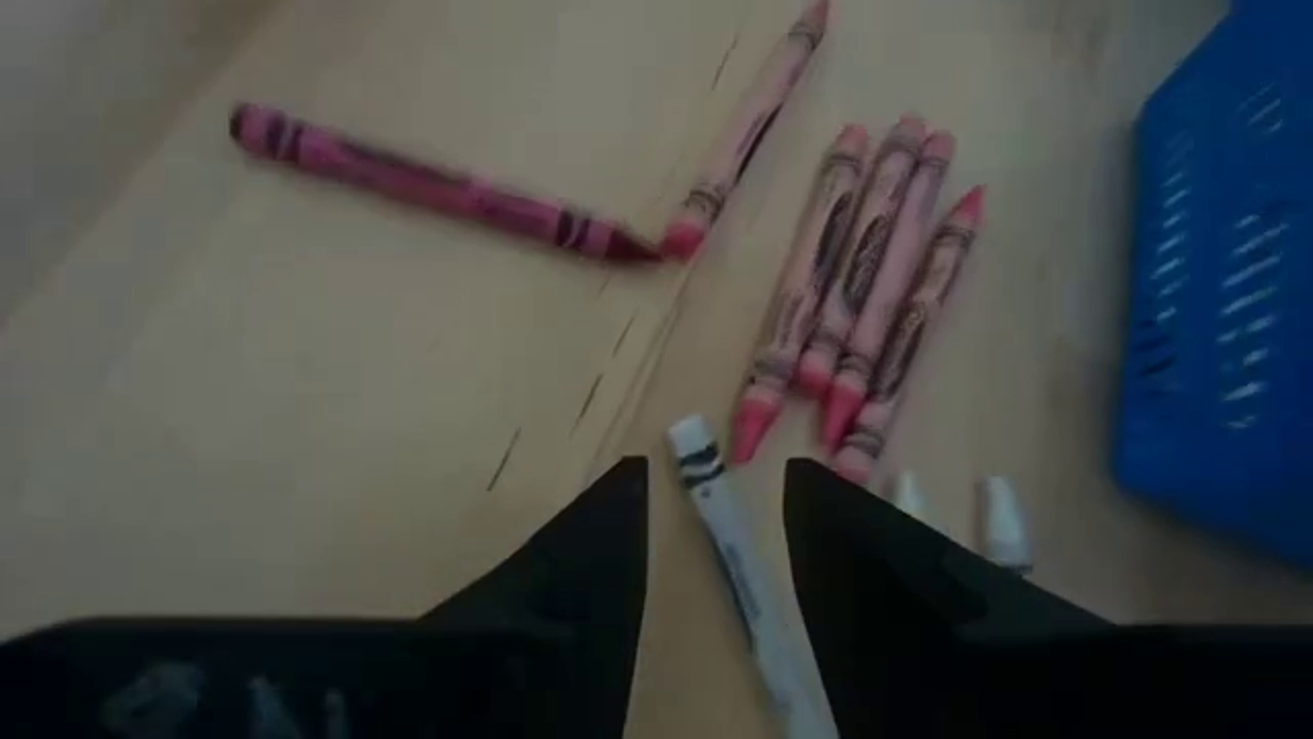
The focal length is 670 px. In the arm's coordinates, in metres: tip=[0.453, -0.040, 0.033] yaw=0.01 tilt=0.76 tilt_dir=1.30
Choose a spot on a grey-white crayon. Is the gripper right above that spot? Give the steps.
Grey-white crayon: at (723, 542)
Going straight down, the gripper lands at: (677, 517)
Error right in the picture ≈ 0.009 m
Error up in the picture ≈ -0.004 m
Picture right, in the arm's axes = (cos(yaw), sin(yaw)) = (cos(0.01), sin(0.01)) = (1.000, 0.010)
Picture up, in the arm's axes = (-sin(yaw), cos(yaw)) = (-0.010, 1.000)
Move = error right × picture right + error up × picture up = 0.009 × (1.000, 0.010) + (-0.004) × (-0.010, 1.000) = (0.009, -0.004) m
Target = tip + move = (0.453, -0.040) + (0.009, -0.004) = (0.462, -0.044) m
Distance to move = √(0.009² + (-0.004)²) = 0.010 m
Lined up (within 0.02 m)? 0.010 < 0.02, so yes
